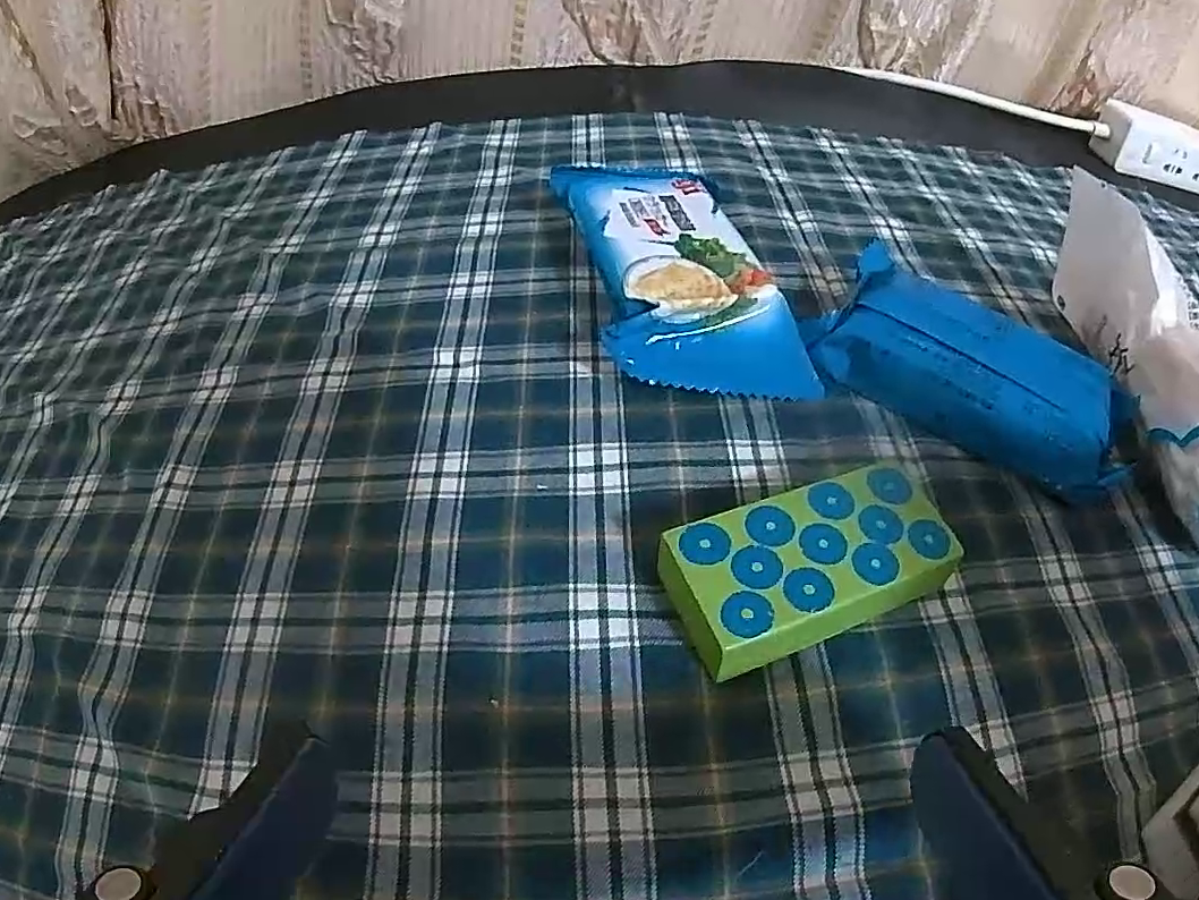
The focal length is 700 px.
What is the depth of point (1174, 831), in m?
0.104
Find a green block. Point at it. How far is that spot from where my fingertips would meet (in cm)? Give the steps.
Where the fingertips would meet: at (627, 714), depth ≈ 13.1 cm
Green block: at (777, 576), depth ≈ 13.2 cm
Forward = object depth - fingertip depth = 13.2 - 13.1 = 0.1 cm
Right of the fingertips ≈ 2.9 cm
Down from the fingertips ≈ -2.6 cm
Straight-line distance = sqrt(forward^2 + right^2 + down^2) = sqrt(0.1^2 + 2.9^2 + (-2.6)^2) = 3.9 cm
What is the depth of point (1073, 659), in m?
0.138
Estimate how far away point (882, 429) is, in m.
0.176
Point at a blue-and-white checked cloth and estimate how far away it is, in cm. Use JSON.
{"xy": [142, 474], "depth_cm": 16.0}
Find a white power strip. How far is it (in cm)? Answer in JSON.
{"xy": [1148, 146], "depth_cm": 31.6}
